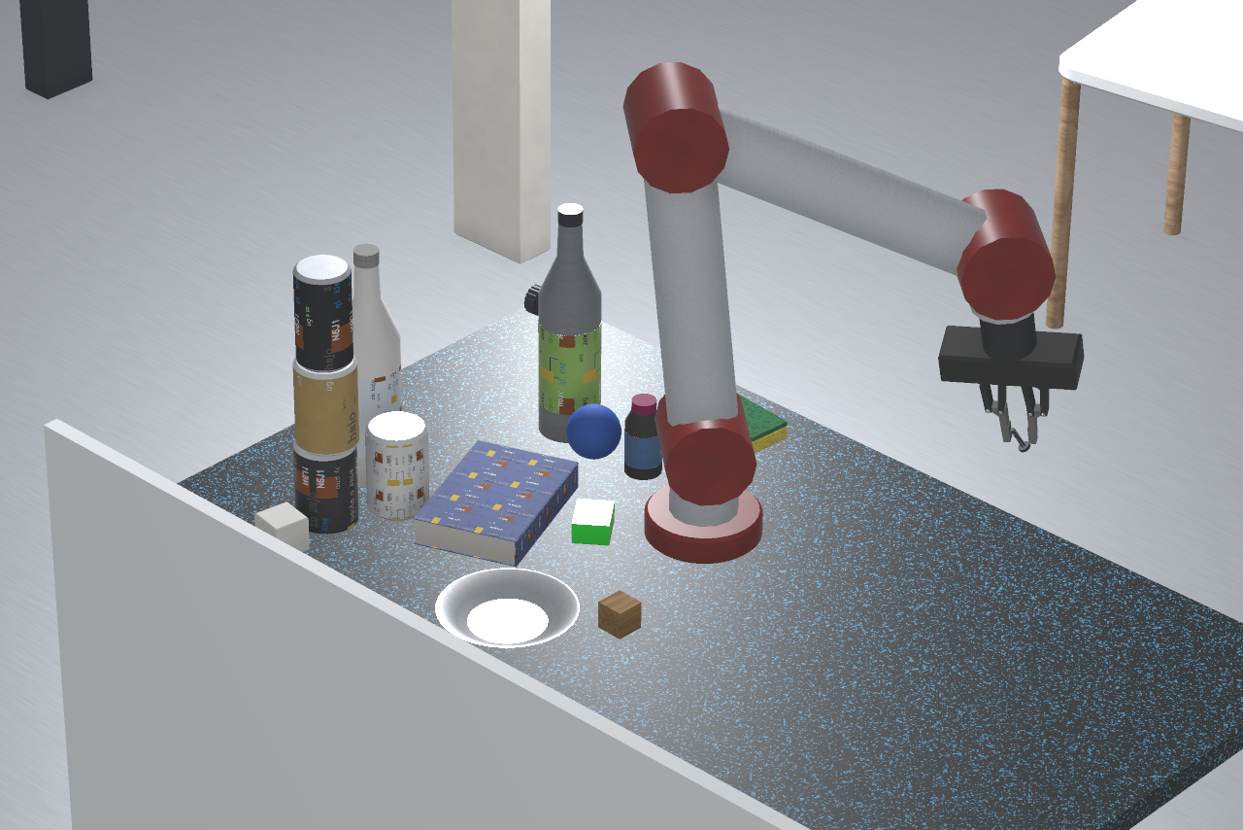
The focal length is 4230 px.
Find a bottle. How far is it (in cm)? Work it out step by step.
Position in the image: (642, 439)
Endpoints: (643, 394), (643, 479)
Span in pixels = 479 - 394 = 85 px
Real span ≈ 10.6 cm
Depth = focal length * real span / span in pixels = 4230 * 10.6 / 85 = 527.5 cm
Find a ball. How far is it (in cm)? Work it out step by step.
Position in the image: (593, 432)
Endpoints: (593, 403), (593, 459)
Span in pixels = 459 - 403 = 56 px
Real span ≈ 6.6 cm
Depth = focal length * real span / span in pixels = 4230 * 6.6 / 56 = 498.5 cm
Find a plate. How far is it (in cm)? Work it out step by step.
Position in the image: (507, 607)
Endpoints: (435, 608), (579, 608)
Span in pixels = 579 - 435 = 144 px
Real span ≈ 16.2 cm
Depth = focal length * real span / span in pixels = 4230 * 16.2 / 144 = 475.9 cm
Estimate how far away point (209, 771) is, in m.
4.885
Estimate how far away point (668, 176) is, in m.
4.646
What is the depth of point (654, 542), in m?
4.919
